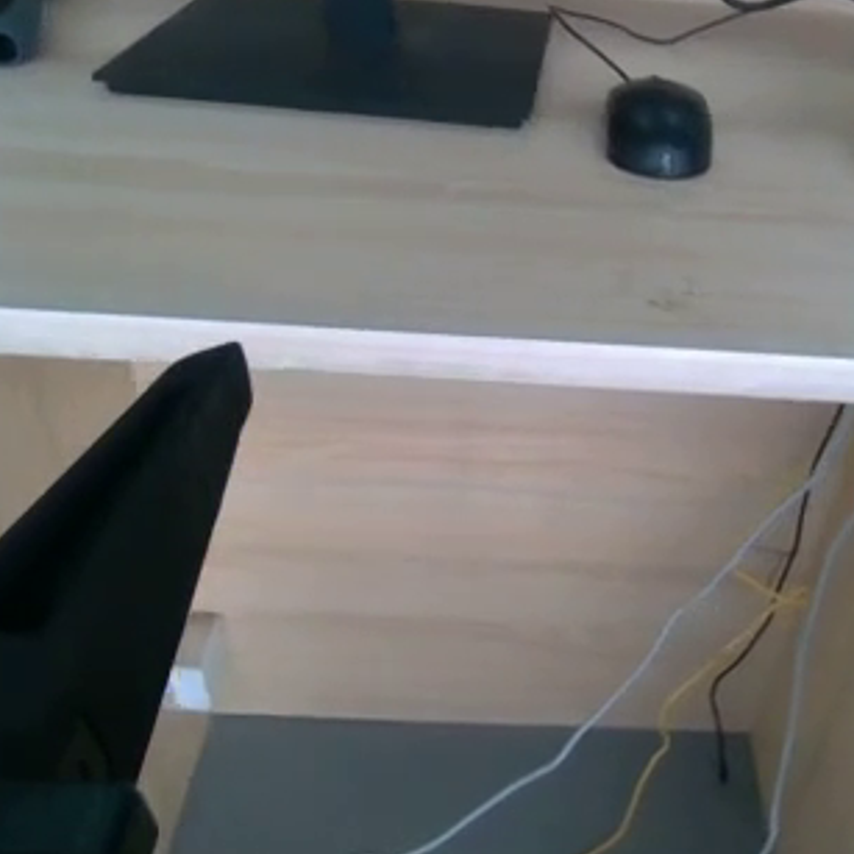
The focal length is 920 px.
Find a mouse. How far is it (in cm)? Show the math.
Location: (657, 112)
Endpoints: (607, 129), (710, 129)
Span in the image = 710 - 607 = 103 px
Physical span ~ 4.9 cm
Depth = focal length * physical span / span in the image = 920 * 4.9 / 103 = 43.8 cm
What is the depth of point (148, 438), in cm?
10.6
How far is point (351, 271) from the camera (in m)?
0.339
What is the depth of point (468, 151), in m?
0.441
